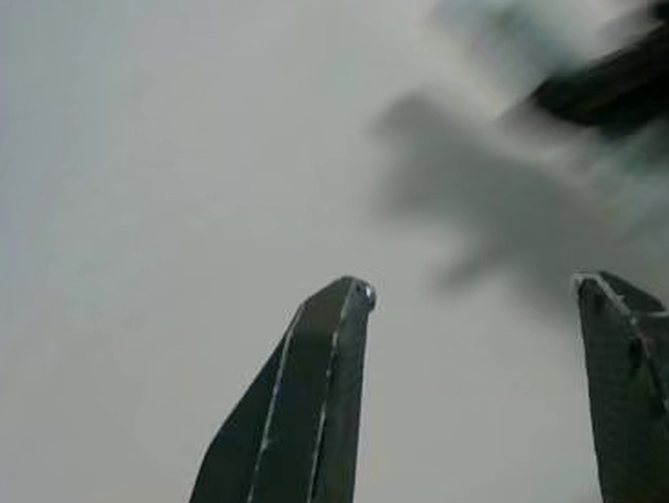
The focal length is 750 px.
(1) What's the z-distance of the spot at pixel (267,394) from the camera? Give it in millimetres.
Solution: about 79 mm
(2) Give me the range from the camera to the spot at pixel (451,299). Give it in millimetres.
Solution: about 325 mm
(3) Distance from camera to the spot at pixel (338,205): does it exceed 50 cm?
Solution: no
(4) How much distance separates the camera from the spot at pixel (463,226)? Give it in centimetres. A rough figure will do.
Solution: about 35 cm
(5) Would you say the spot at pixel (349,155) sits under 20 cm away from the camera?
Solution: no
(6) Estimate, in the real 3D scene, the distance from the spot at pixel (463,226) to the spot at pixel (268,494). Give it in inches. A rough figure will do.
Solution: about 11 in
